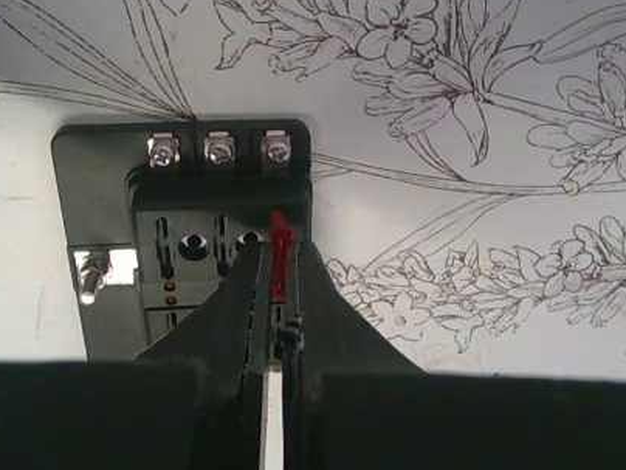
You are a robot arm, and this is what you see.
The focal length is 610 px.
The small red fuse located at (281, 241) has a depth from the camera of 6 in.
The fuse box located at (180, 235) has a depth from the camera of 6 in.
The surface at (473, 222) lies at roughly 8 in from the camera.
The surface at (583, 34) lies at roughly 7 in from the camera.
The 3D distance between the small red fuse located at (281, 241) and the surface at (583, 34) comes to 4 in.
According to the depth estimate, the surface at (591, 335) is 9 in from the camera.
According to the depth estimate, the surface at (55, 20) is 6 in from the camera.
